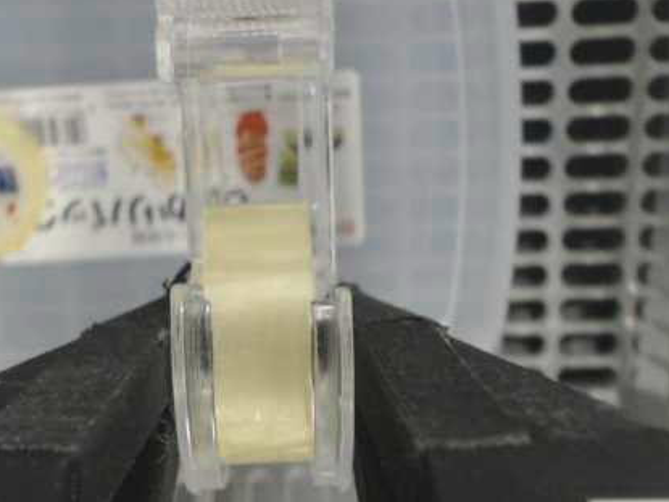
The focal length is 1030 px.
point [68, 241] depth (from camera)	31 centimetres
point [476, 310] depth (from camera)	33 centimetres
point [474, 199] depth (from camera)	32 centimetres
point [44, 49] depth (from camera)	30 centimetres
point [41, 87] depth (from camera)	30 centimetres
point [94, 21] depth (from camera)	29 centimetres
